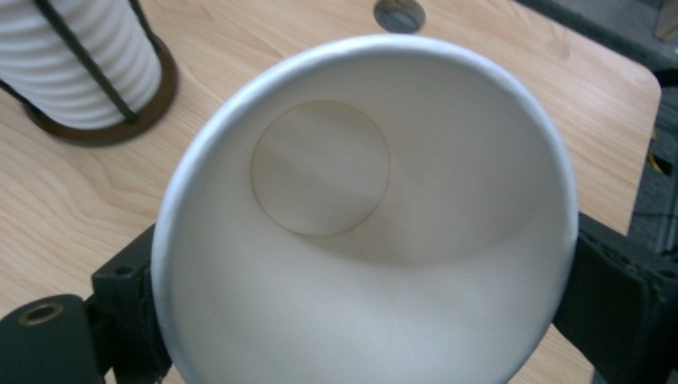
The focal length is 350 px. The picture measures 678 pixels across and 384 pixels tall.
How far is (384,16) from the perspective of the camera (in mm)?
319

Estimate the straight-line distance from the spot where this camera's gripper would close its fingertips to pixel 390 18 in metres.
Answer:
0.27

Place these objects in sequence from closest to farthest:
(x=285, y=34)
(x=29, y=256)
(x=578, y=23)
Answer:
(x=29, y=256), (x=285, y=34), (x=578, y=23)

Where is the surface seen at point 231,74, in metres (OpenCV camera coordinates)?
(-0.087, -0.095, 0.281)

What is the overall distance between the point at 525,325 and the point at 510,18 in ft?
1.13

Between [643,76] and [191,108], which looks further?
[643,76]

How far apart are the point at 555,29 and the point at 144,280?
1.327 ft

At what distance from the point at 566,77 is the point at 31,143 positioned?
0.44 m

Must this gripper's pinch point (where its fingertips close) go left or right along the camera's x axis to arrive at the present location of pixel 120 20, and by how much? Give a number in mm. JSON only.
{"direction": "left", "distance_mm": 133}

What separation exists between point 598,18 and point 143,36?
1560mm

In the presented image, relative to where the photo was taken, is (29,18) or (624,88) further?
(624,88)

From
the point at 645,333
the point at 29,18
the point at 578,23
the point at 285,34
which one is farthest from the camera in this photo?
the point at 578,23

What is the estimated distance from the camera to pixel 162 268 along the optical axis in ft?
0.19

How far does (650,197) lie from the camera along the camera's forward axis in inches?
39.81

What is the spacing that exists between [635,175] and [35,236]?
45.1cm

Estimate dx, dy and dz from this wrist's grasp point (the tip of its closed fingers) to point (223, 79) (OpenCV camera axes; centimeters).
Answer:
(-10.2, -9.7, 16.6)

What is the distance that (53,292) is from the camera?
0.705 feet

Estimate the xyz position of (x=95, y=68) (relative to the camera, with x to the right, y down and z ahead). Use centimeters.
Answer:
(-13.5, -6.8, 19.1)

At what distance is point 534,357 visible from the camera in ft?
0.76

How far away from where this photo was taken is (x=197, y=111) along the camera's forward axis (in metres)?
0.27

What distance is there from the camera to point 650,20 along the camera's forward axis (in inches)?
49.40

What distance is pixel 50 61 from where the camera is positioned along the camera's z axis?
0.590ft

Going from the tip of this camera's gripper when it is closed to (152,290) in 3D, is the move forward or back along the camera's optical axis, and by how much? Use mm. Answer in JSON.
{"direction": "back", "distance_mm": 52}

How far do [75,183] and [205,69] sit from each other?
0.413 feet

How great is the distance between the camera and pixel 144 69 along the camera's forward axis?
9.15 inches

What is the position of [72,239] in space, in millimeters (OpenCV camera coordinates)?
(-175, 31, 227)
